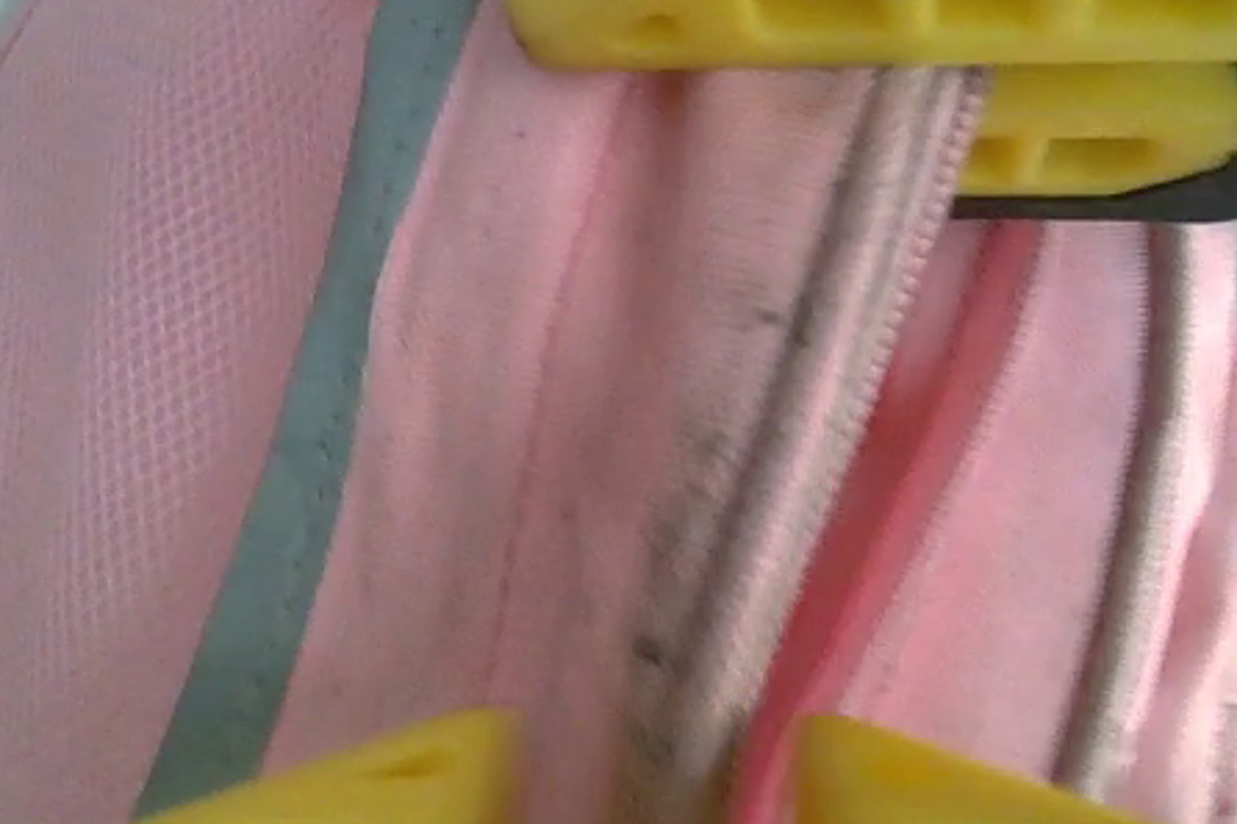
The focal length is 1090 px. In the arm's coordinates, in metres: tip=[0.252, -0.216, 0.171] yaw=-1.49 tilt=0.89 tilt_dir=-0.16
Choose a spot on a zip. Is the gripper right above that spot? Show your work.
Zip: at (800, 417)
Spot straight below the gripper: (469, 795)
Gap right in the picture ≈ 0.005 m
Gap up in the picture ≈ 0.026 m
Picture right, in the arm's axes = (cos(yaw), sin(yaw)) = (cos(-1.49), sin(-1.49)) = (0.081, -0.997)
Picture up, in the arm's axes = (-sin(yaw), cos(yaw)) = (0.997, 0.081)
Move = gap right · picture right + gap up · picture up = 0.005 · (0.081, -0.997) + 0.026 · (0.997, 0.081) = (0.026, -0.003) m
Goal = tip + move = (0.252, -0.216) + (0.026, -0.003) = (0.278, -0.219) m
Length of the move = √(0.026² + (-0.003)²) = 0.026 m
Lined up (within 0.02 m)? 0.026 ≥ 0.02, so no
